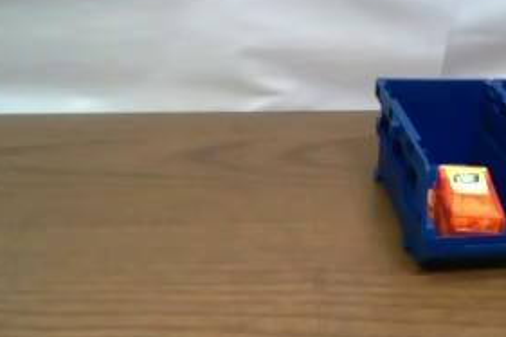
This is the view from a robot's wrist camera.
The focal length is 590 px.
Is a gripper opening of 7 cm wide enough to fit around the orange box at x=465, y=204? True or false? true
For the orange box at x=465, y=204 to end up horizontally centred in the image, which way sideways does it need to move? left
